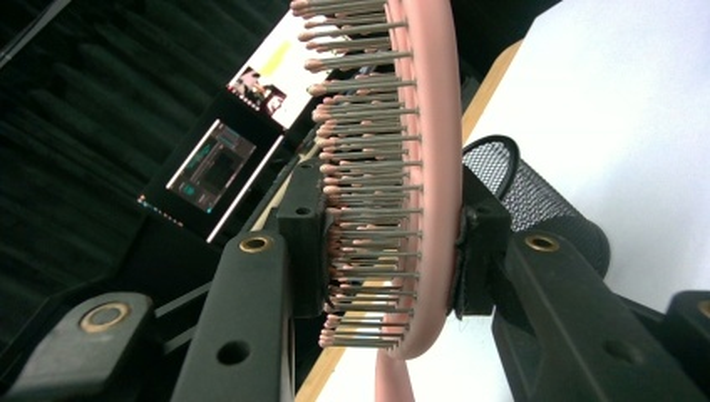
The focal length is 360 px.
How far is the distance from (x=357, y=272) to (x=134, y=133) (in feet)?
6.808

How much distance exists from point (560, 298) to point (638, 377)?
0.015m

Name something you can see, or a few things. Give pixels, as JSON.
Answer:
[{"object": "black mesh cup", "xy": [538, 205]}]

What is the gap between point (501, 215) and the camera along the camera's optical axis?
0.082 meters

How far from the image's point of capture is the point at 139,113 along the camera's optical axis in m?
1.841

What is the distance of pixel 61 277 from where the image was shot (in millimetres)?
1605

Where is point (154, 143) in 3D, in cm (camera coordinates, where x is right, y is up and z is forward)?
(-101.7, 29.6, 184.0)

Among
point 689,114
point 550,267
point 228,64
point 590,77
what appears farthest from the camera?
point 228,64

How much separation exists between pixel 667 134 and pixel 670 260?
0.103m

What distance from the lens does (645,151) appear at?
261 millimetres

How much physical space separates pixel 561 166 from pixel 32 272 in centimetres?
204.7

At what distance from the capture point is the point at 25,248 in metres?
1.576

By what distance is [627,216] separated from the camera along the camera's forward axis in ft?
0.795

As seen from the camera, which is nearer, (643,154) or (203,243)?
(643,154)

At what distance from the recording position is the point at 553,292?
0.063 meters

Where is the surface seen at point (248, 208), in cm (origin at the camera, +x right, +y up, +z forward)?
(-47.3, -3.2, 162.0)

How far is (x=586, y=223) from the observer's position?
0.239 meters

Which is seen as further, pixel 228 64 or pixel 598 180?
pixel 228 64
